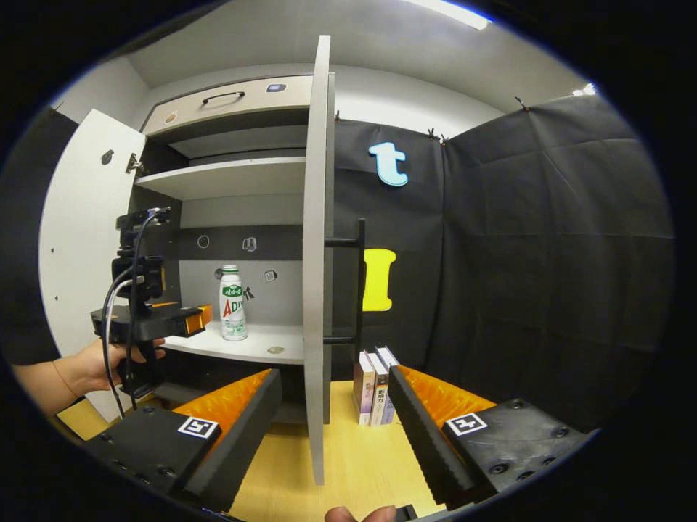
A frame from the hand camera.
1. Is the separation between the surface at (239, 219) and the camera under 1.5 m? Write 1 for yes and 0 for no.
1
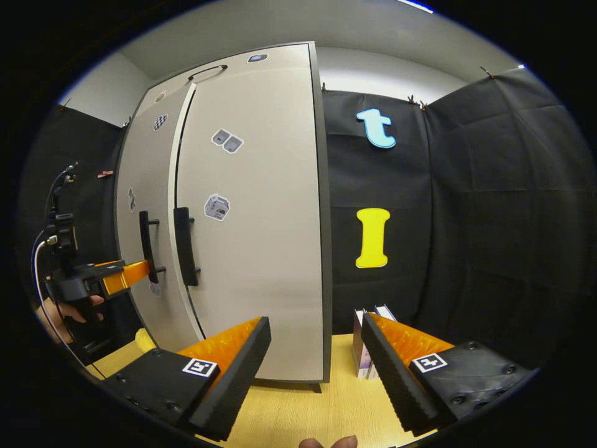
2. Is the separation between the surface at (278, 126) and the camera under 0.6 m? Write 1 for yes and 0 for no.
1
